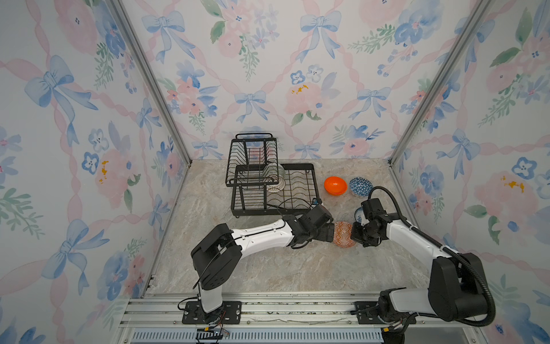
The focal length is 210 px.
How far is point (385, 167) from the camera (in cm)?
119.6
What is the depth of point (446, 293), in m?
0.426
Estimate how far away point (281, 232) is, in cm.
56.9
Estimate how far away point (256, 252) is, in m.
0.530
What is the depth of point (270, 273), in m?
0.848
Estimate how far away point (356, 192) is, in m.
1.081
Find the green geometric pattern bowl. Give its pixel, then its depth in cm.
(280, 170), 110.2 cm
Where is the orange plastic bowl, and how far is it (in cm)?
(335, 186), 106.8 cm
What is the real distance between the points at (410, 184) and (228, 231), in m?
1.003
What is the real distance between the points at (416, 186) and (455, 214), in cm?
25.2
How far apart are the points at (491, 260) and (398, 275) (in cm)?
28.6
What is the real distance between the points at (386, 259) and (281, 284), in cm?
44.3
